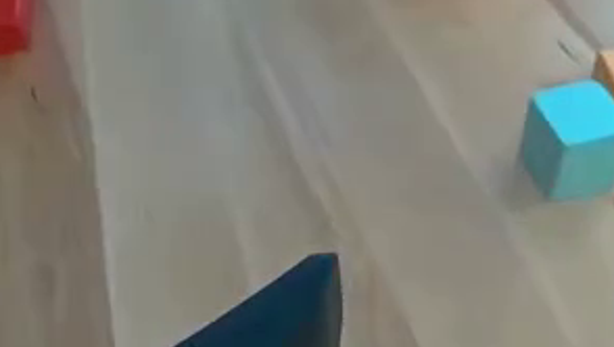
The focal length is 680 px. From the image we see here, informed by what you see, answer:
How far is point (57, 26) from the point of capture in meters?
0.341

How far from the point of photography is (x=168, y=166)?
0.895 ft

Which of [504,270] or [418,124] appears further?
[418,124]

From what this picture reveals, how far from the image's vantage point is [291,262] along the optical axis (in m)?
0.237

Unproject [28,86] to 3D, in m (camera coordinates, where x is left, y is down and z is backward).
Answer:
(0.115, -0.037, -0.311)

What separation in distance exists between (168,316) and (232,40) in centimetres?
14.6

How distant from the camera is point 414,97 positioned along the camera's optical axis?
0.291m

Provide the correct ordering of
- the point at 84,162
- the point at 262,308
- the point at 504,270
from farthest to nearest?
1. the point at 84,162
2. the point at 504,270
3. the point at 262,308

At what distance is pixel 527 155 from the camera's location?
0.255 m

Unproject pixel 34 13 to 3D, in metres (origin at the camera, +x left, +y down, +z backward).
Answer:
(0.127, -0.076, -0.350)

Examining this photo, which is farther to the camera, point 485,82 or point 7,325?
point 485,82

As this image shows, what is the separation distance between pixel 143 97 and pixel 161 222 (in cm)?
7.1

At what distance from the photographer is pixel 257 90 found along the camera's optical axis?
300mm

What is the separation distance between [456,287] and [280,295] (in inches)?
5.70

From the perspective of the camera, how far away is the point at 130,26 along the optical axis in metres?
0.338

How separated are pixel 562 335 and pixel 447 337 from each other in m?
0.037

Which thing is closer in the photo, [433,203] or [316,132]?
[433,203]

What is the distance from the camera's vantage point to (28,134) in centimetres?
29.0

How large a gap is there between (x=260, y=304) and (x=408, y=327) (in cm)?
13.7

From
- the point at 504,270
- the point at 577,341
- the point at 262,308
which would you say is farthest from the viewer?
the point at 504,270

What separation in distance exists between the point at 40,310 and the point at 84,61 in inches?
5.08

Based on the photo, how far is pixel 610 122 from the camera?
0.231 meters

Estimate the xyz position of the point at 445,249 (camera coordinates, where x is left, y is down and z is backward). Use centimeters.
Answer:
(-4.9, 2.7, -23.5)
